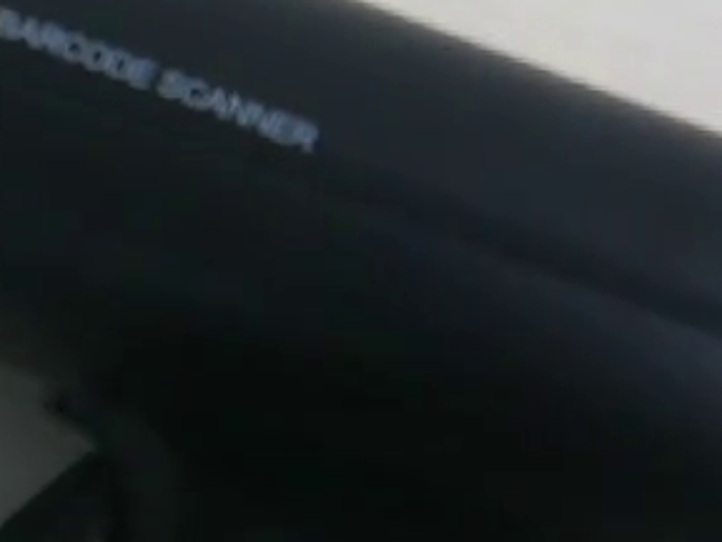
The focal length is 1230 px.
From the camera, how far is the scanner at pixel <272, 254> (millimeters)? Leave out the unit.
89
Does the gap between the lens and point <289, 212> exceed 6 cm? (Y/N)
Y
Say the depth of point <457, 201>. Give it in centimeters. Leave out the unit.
8.9
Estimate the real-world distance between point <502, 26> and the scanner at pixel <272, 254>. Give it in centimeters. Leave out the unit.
8.7
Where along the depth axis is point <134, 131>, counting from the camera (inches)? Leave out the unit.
3.5
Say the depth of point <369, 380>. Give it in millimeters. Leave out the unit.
90
